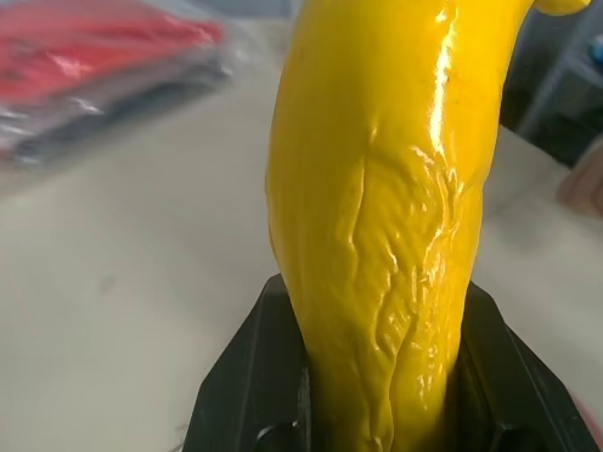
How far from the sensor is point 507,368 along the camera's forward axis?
0.06 meters

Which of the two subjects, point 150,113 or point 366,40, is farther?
point 150,113

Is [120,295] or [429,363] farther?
[120,295]

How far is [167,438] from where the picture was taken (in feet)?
0.68

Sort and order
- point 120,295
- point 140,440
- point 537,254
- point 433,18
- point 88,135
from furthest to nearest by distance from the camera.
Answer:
point 537,254, point 88,135, point 120,295, point 140,440, point 433,18

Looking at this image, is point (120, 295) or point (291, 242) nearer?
point (291, 242)

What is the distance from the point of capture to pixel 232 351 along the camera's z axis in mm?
63

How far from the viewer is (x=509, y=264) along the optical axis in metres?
0.38

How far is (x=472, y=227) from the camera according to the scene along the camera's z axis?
64 mm

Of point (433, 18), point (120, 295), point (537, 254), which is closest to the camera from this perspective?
point (433, 18)

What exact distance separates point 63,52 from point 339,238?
29.9 centimetres

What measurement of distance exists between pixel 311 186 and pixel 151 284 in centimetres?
22.1

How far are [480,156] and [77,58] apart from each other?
30.1cm

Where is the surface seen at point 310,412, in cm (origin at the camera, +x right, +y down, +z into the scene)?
(0.1, 2.5, 6.3)

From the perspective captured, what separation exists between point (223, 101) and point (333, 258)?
393mm

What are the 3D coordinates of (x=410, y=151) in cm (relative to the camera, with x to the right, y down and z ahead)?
(1.3, -0.9, 5.8)

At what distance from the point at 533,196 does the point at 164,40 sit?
14.30 inches

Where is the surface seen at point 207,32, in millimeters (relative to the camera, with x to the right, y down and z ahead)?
(-75, -154, 388)

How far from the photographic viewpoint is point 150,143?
0.35m

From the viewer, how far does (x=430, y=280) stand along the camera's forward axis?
0.06 m

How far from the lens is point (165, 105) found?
0.39 meters

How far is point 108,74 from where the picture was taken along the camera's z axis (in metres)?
0.32
